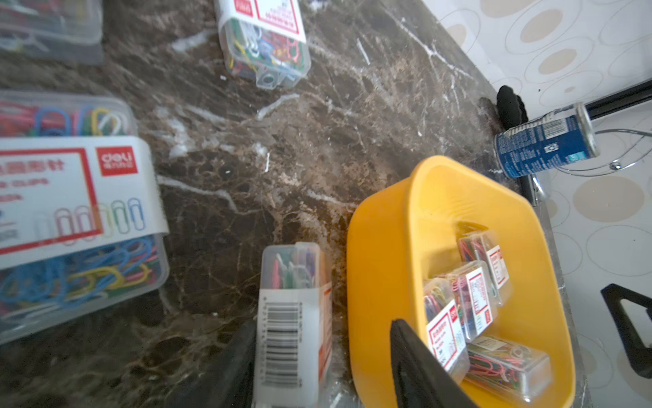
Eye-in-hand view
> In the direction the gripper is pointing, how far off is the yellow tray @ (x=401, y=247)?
approximately 1.1 in
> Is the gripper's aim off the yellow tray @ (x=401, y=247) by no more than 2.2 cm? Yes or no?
no
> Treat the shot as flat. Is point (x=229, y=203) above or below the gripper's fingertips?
above
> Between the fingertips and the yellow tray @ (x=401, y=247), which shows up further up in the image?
the yellow tray @ (x=401, y=247)
